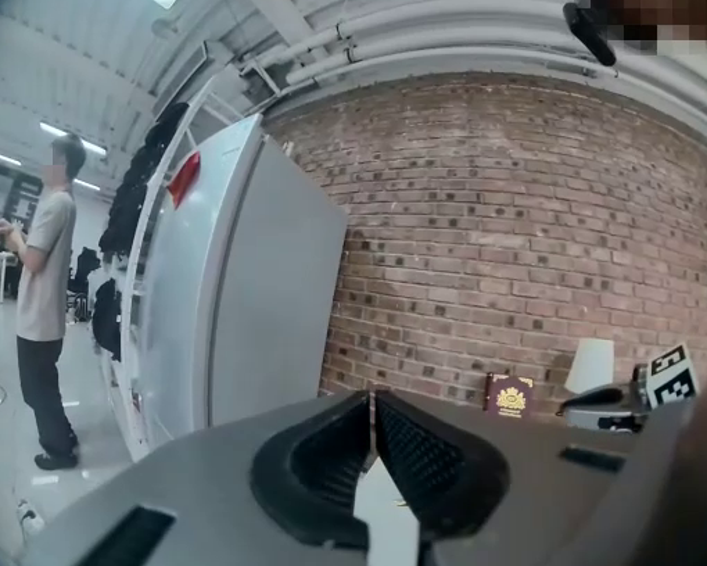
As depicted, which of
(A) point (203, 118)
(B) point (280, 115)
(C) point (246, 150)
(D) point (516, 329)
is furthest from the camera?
(B) point (280, 115)

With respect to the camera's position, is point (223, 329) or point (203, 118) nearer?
point (223, 329)

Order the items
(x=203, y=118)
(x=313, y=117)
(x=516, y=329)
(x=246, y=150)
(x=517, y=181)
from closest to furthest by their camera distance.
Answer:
(x=246, y=150)
(x=516, y=329)
(x=517, y=181)
(x=203, y=118)
(x=313, y=117)

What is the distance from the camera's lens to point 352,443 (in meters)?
0.085

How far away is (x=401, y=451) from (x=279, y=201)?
594 mm

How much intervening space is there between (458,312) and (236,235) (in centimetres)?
73.9

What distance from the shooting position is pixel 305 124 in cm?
126.5

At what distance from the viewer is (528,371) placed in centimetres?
56.6

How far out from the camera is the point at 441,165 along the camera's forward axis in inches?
31.93

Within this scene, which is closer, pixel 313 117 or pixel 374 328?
pixel 374 328

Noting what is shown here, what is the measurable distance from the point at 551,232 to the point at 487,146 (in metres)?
0.471

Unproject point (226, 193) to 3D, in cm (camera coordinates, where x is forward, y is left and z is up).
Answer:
(39.2, 27.1, 18.9)

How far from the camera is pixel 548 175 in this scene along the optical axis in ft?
1.971

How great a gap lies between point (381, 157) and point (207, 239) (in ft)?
2.937

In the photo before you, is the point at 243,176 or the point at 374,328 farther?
the point at 374,328

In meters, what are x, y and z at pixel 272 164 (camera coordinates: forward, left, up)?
(0.493, 0.216, 0.311)

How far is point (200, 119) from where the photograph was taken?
2.445ft

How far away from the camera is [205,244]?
38.5cm

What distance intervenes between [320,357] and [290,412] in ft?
2.625

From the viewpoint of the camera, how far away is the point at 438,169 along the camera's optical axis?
2.671ft

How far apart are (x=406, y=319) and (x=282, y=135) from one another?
1.576 metres

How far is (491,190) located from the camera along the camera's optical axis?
0.705m

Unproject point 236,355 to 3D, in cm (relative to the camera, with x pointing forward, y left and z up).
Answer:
(47.4, 29.4, -18.0)
